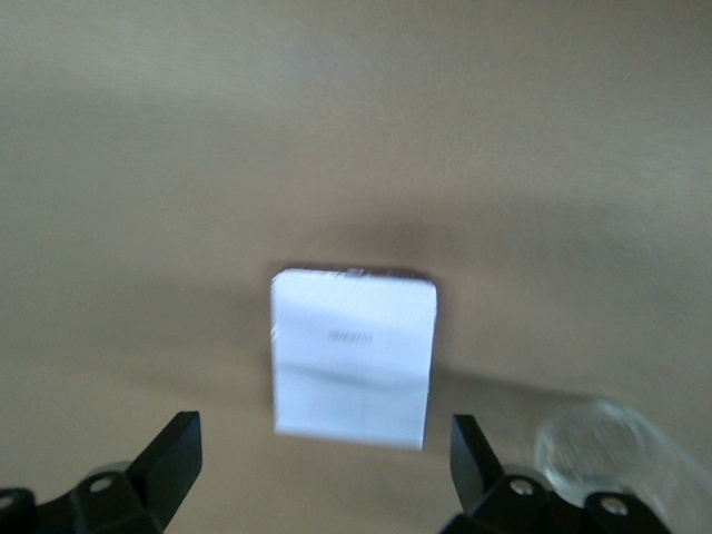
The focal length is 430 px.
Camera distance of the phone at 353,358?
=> approx. 0.200 m
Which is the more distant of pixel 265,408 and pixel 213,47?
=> pixel 265,408
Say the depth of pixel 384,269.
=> approx. 0.204 m
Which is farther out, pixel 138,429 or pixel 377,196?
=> pixel 138,429
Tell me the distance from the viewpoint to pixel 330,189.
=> approx. 0.195 m
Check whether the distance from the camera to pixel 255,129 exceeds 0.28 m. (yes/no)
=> no
